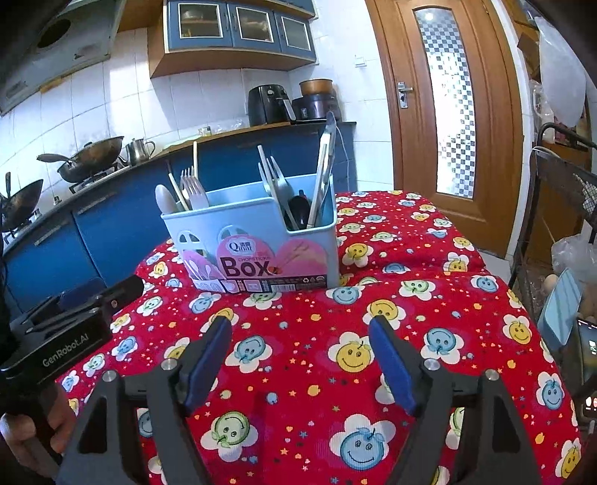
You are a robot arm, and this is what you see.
Of the point at (338, 363) and the point at (426, 240), the shallower in depth is the point at (338, 363).
The distance between the camera and the point at (494, 300) comes out to 16.8cm.
Ranking the point at (387, 224) and the point at (335, 296) by depth, the farther comes out as the point at (387, 224).
The point at (334, 282) has a depth from the camera of 24.5cm.
Relative to the camera, the point at (360, 100) sits at a depth of 122.8cm.
The straight-line distance between the point at (360, 100) and the point at (338, 363) is 161.3cm.
